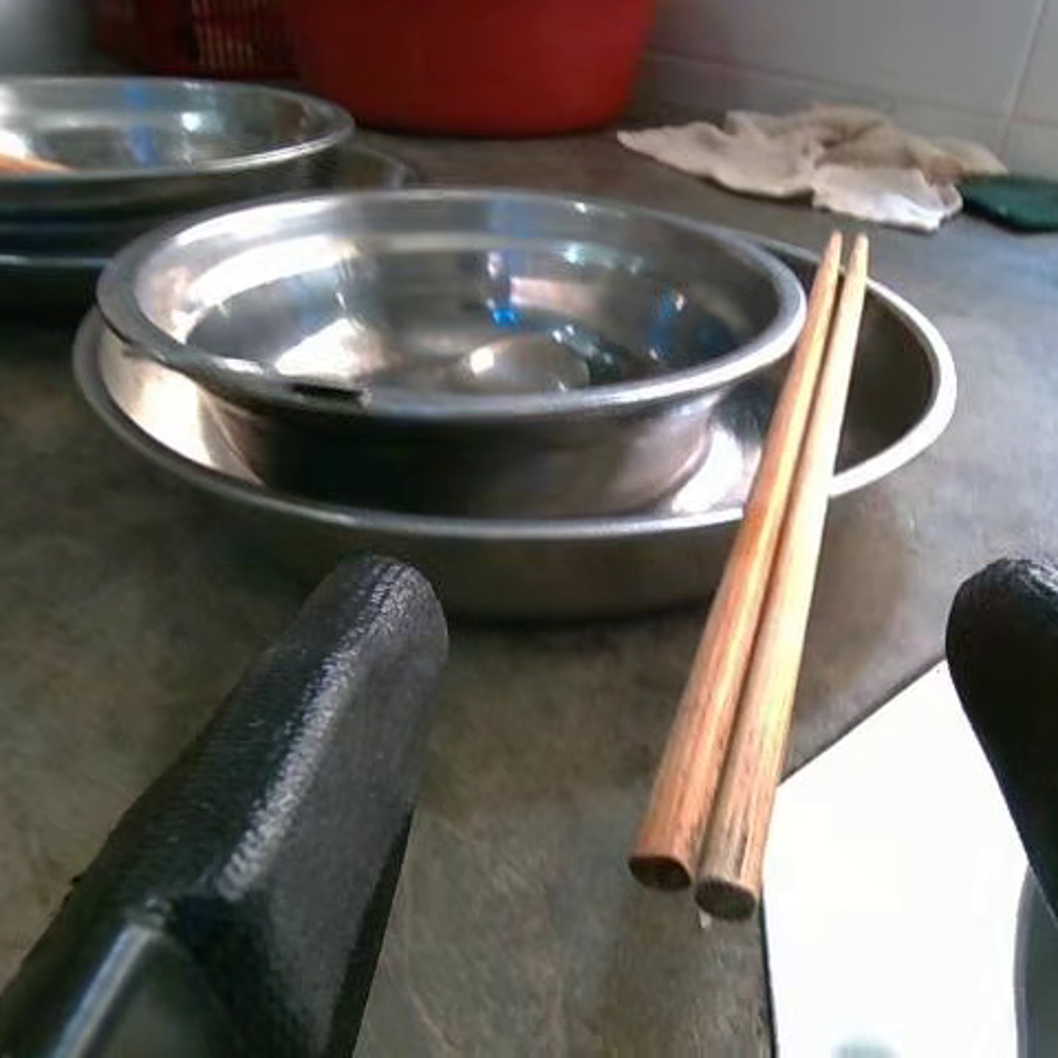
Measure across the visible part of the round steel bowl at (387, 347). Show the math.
True span ≈ 11.4 cm
Edges: (117, 333), (764, 368)
Span in pixels = √((764 − 117)² + (368 − 333)²) = 648 px
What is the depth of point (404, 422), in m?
0.136
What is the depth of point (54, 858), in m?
0.118
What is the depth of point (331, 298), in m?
0.226
